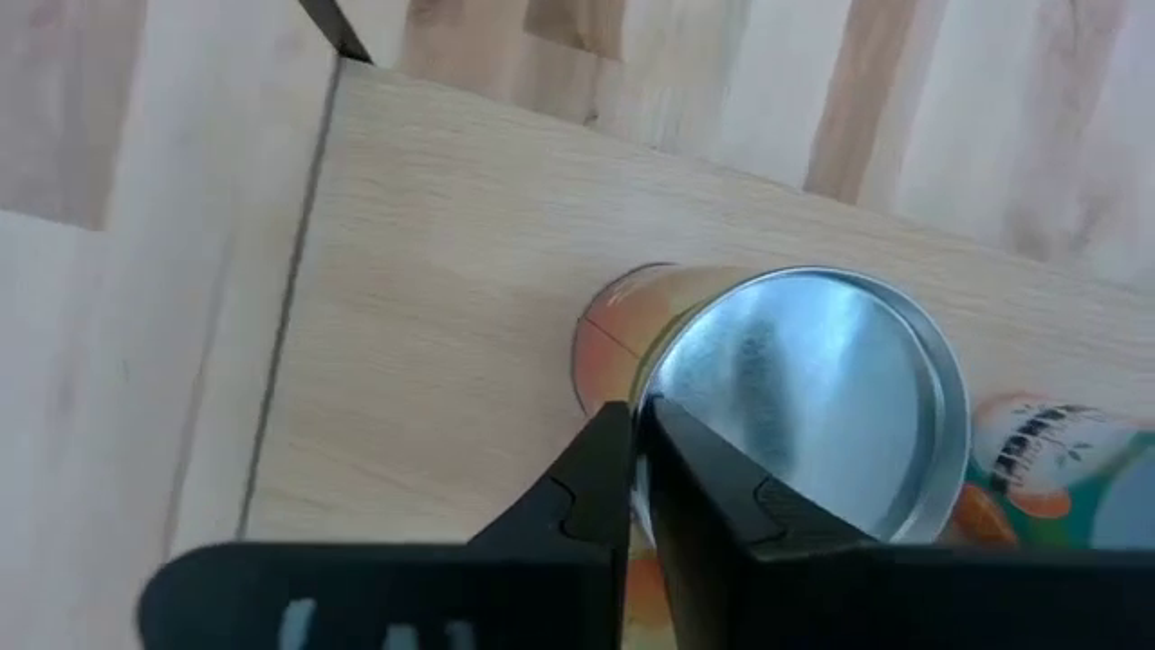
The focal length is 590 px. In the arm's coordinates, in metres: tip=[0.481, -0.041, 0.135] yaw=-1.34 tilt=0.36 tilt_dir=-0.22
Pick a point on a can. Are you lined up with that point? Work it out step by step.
Can: pixel (1060, 468)
Going straight down, the gripper lands at: (582, 378)
Offset right in the image ≈ 0.153 m
Offset up in the image ≈ -0.030 m
Image right, in the arm's axes = (cos(yaw), sin(yaw)) = (cos(-1.34), sin(-1.34)) = (0.229, -0.973)
Image up, in the arm's axes = (-sin(yaw), cos(yaw)) = (0.973, 0.229)
Move = offset right × image right + offset up × image up = 0.153 × (0.229, -0.973) + (-0.030) × (0.973, 0.229) = (0.006, -0.156) m
New position = tip + move = (0.481, -0.041) + (0.006, -0.156) = (0.487, -0.197) m
Distance to move = √(0.006² + (-0.156)²) = 0.156 m
Lined up (within 0.02 m)? 0.156 ≥ 0.02, so no
